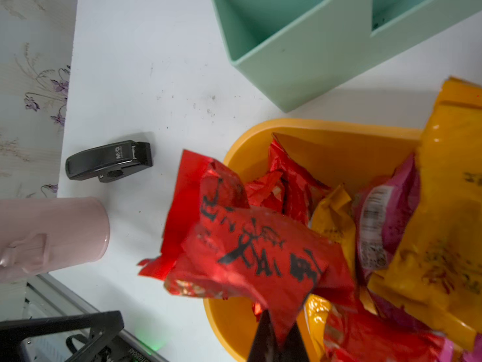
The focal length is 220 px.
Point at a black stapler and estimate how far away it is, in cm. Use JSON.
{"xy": [110, 161], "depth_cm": 26.2}
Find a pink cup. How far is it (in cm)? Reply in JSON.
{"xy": [42, 235], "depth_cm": 25.3}
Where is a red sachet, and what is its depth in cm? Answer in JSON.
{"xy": [374, 353], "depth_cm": 10.9}
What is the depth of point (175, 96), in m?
0.263
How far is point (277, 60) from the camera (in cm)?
14.0
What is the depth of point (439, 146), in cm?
9.6
